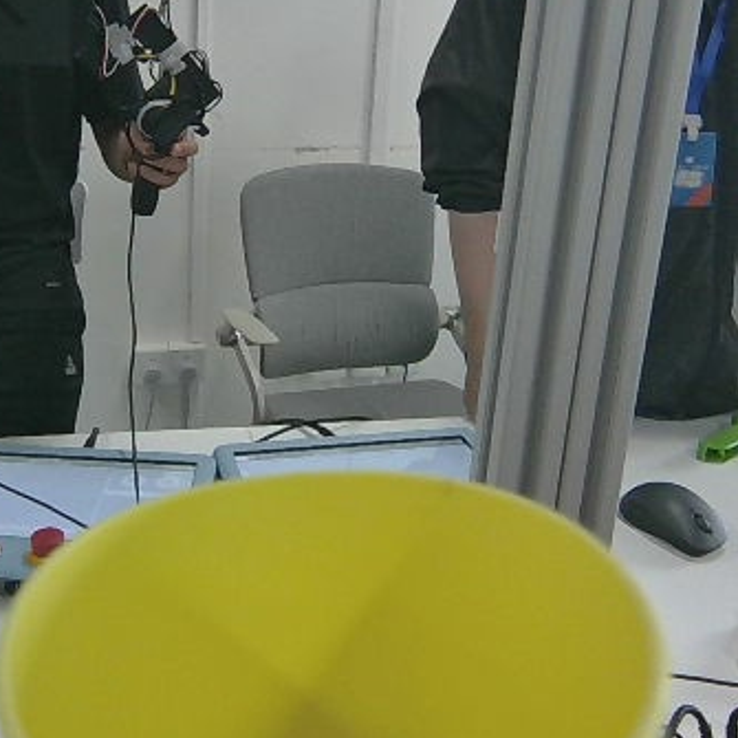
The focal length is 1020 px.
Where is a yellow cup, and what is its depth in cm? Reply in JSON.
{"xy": [300, 626], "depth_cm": 16.4}
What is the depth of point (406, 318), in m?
2.167
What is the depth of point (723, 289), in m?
1.188
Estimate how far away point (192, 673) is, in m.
0.156
